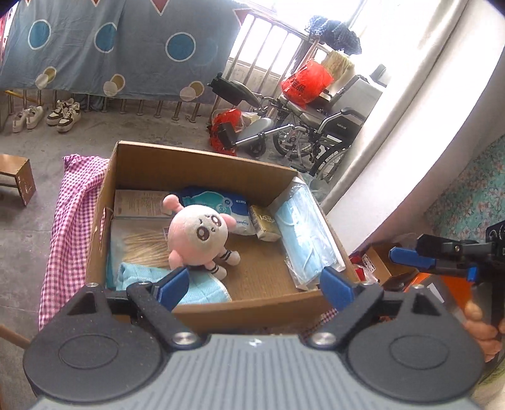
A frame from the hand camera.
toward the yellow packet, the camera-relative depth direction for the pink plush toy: farther
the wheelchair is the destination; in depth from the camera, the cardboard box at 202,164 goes farther
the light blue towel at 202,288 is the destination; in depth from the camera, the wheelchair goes closer
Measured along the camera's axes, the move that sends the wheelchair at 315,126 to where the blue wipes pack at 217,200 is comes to 0.414 m left, 0.470 m down and 0.774 m back.
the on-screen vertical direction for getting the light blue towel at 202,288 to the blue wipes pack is up
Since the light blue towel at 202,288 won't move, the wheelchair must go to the left in the image to meet it.
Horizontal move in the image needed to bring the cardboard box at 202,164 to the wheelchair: right.
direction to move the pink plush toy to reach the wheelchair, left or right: right
